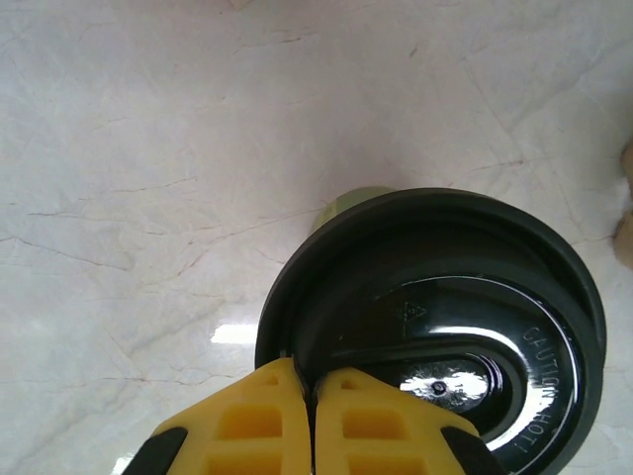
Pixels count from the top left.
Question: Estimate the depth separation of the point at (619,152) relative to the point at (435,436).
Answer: ~13.1 cm.

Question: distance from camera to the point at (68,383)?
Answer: ~22.3 cm.

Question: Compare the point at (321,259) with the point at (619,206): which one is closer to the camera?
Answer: The point at (321,259).

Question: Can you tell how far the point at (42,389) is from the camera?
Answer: ~22.4 cm.

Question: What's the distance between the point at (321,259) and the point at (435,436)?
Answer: ~4.2 cm.

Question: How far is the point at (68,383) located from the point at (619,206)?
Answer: ~31.8 cm.

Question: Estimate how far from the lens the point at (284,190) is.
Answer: ~19.5 cm.

